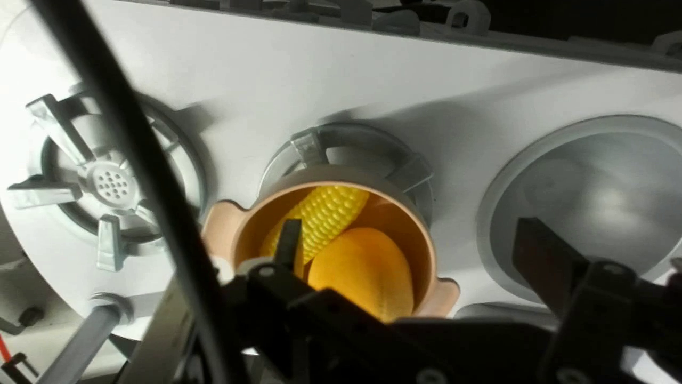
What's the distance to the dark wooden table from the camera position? The camera can't see the dark wooden table from here.
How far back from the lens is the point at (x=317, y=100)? It's 26.0 cm away.
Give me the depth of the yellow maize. Approximately 22.8 cm.
